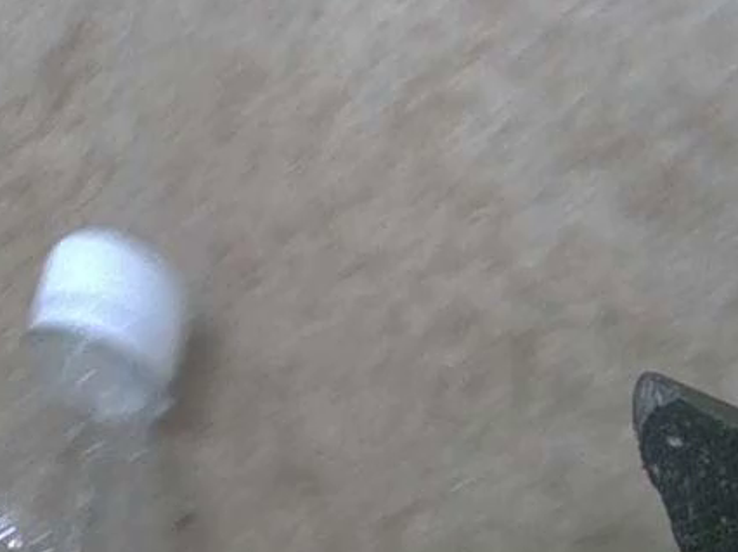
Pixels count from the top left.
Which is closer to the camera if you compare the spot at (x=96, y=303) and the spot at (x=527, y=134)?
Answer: the spot at (x=96, y=303)
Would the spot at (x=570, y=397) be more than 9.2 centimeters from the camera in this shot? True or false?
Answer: true
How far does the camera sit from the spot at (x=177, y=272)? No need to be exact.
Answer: 20 centimeters
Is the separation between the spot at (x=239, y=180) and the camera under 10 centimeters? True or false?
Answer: false
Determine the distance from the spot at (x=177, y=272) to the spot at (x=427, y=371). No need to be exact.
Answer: 6 centimeters
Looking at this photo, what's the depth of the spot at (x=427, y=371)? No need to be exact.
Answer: 20 centimeters
